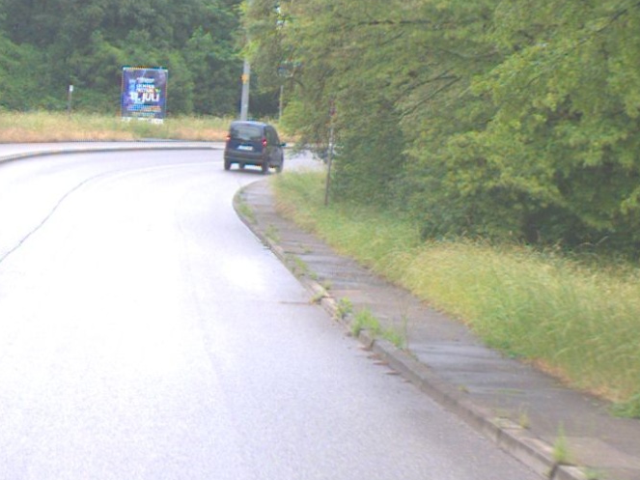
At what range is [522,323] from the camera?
34.2 m

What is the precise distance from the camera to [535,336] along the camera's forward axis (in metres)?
33.1

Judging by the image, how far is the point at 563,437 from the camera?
2036 cm

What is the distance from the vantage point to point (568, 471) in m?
18.7

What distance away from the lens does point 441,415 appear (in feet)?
78.1

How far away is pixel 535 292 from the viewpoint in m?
33.6
